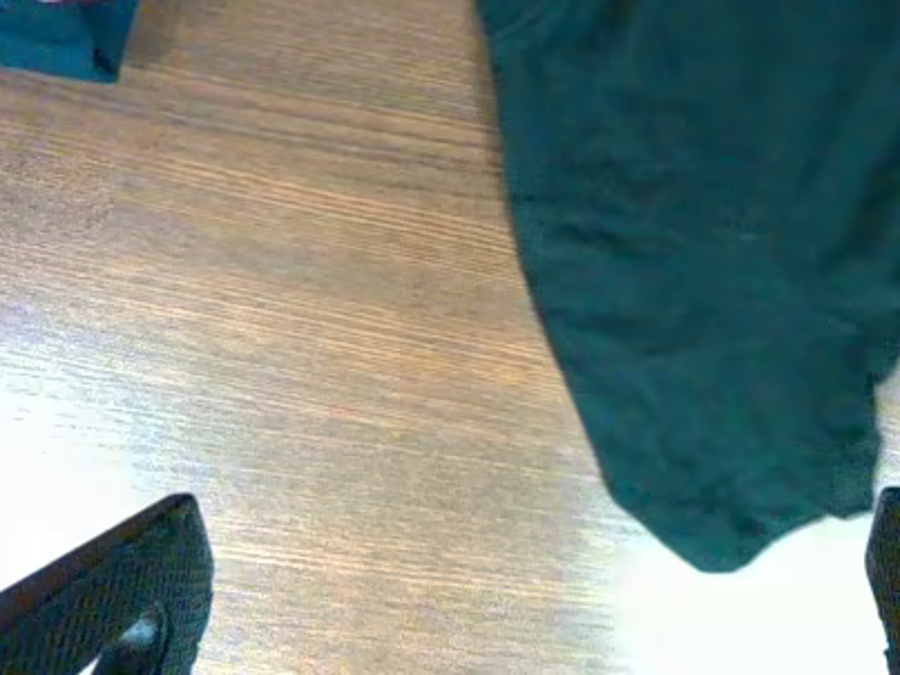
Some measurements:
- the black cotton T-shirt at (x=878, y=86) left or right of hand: Right.
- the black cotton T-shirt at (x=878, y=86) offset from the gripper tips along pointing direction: 25 cm.
